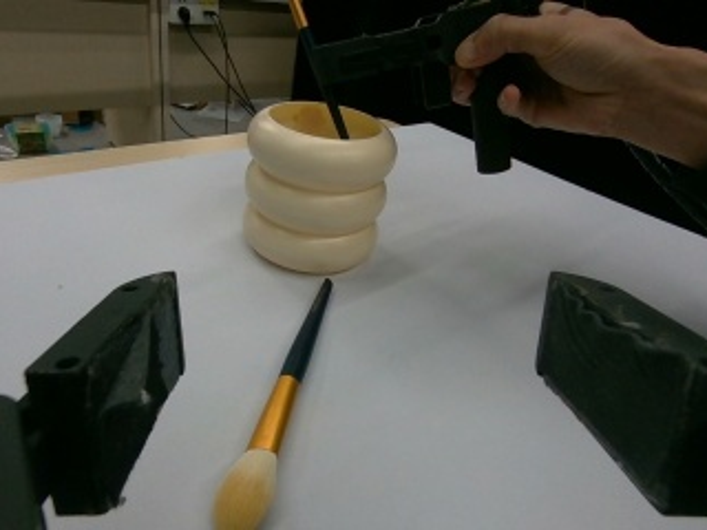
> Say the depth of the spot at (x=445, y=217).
Approx. 46.8 centimetres
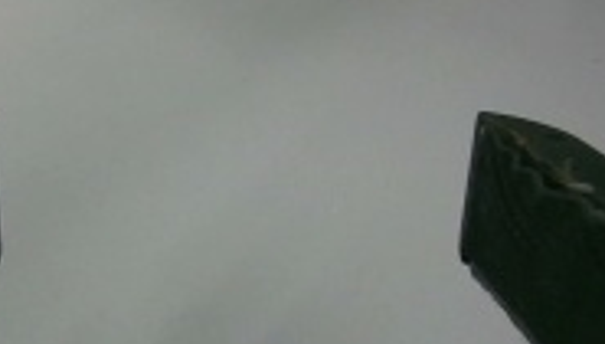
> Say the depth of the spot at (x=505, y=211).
Approx. 9.6 centimetres
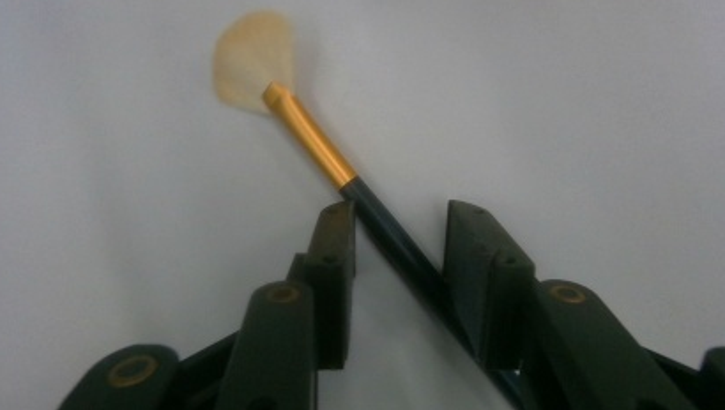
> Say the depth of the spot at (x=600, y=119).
Approx. 11.7 centimetres
